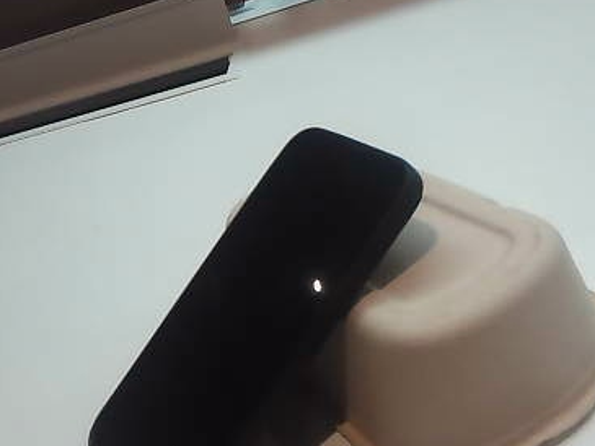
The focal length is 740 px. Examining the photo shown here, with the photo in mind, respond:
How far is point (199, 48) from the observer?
732 mm

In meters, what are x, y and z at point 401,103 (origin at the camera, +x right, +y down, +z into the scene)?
(0.070, -0.080, 0.500)

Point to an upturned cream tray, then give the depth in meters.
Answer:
(496, 329), 0.234 meters

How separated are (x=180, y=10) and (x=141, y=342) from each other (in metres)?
0.438

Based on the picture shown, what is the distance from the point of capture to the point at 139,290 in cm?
40.8

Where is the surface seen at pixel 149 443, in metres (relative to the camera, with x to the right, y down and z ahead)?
(-0.052, 0.078, 0.258)

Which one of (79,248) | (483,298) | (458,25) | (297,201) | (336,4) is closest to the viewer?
(483,298)

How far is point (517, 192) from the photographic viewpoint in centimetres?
37.4

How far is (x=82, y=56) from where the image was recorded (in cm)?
74.1

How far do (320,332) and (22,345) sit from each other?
0.220 metres

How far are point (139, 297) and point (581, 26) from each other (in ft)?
1.136

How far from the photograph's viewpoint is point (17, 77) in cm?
75.5

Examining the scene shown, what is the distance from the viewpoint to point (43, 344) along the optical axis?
393mm

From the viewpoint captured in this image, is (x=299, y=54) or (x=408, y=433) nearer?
(x=408, y=433)

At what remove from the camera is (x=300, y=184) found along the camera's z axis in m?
0.289

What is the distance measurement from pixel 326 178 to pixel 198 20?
0.484 meters

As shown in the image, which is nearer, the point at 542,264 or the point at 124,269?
the point at 542,264

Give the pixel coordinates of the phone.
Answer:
(260, 329)

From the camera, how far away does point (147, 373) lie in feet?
0.921
